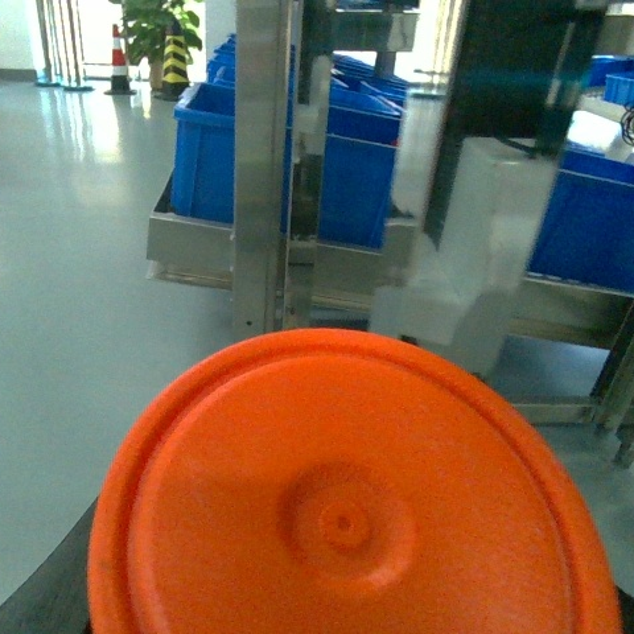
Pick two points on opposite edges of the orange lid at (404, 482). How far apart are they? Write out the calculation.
Actual span ≈ 6.0 cm
Endpoints: (106, 482), (571, 482)
Span in pixels = 571 - 106 = 465 px
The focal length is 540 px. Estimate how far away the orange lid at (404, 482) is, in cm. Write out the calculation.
Depth = focal length · actual span / span in pixels = 540 · 6.0 / 465 = 7.0 cm
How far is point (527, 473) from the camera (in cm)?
6.8
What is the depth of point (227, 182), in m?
0.802
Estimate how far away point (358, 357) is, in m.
0.069
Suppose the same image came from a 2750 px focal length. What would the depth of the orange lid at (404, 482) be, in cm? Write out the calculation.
Depth = focal length · actual span / span in pixels = 2750 · 6.0 / 465 = 35.5 cm
